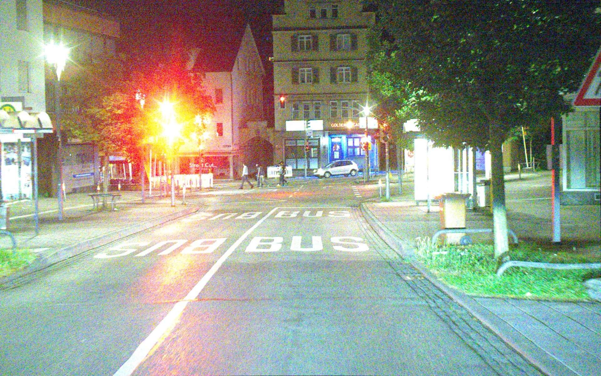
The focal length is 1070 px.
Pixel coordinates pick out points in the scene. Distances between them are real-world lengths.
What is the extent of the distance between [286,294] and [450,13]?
3.97m

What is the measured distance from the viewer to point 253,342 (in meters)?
9.54

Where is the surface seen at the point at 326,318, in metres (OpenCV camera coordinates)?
(0.28, 1.36, 10.95)

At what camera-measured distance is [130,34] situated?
69638 millimetres

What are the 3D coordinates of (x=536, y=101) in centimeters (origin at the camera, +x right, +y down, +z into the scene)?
(335, -116, 1515)

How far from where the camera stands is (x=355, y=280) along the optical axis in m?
14.6

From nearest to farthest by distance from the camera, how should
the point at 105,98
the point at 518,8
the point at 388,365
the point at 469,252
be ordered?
1. the point at 388,365
2. the point at 518,8
3. the point at 469,252
4. the point at 105,98

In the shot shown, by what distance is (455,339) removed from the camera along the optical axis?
9.65 meters

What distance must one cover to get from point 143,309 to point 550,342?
16.1 feet

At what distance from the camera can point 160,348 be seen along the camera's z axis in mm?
9241

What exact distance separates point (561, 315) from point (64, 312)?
5460 millimetres

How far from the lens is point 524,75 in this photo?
14.7 m

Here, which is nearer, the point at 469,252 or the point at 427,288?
the point at 427,288

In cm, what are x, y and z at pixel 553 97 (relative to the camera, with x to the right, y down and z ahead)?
(356, -120, 1495)

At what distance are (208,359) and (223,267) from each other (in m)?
8.06

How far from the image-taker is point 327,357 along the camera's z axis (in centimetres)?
870

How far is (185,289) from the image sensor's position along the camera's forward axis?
547 inches

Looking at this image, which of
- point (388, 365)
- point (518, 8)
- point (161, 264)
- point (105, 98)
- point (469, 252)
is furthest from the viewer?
point (105, 98)

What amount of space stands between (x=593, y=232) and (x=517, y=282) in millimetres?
9557

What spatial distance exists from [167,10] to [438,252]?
56604 mm

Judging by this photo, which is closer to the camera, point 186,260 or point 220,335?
point 220,335

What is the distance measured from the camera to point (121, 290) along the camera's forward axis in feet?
46.1

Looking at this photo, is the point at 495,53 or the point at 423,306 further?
the point at 495,53
